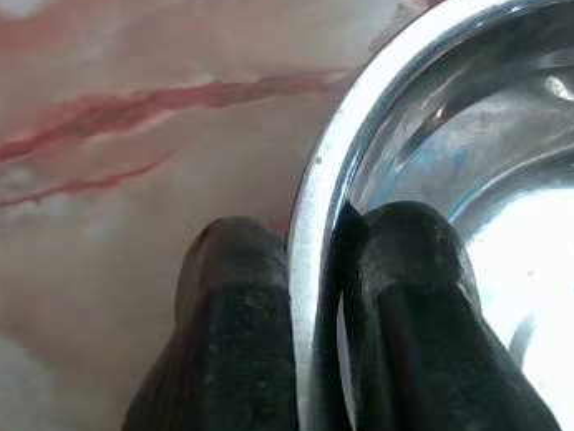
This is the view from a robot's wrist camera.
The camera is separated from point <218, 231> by 0.09 meters.
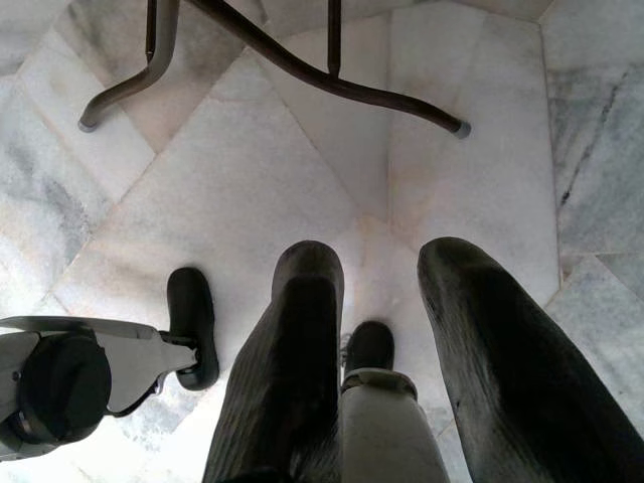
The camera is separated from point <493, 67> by 0.65 meters.
